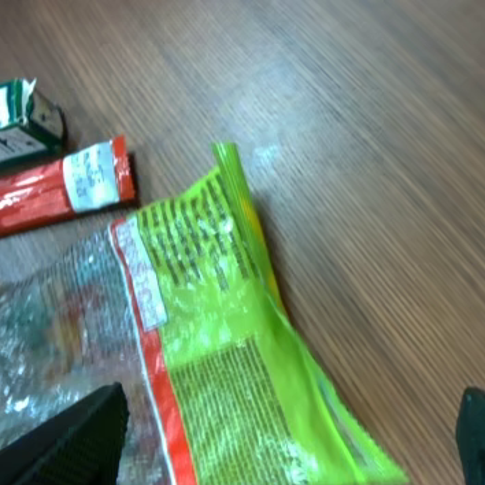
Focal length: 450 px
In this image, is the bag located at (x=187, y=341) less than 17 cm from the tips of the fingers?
yes

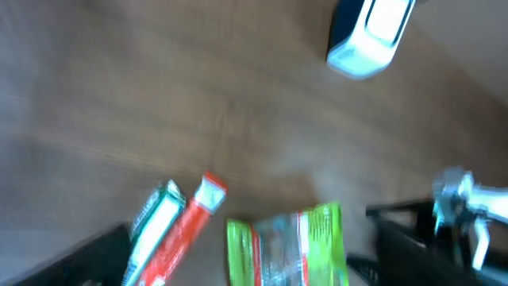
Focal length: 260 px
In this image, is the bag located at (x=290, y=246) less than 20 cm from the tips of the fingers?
no

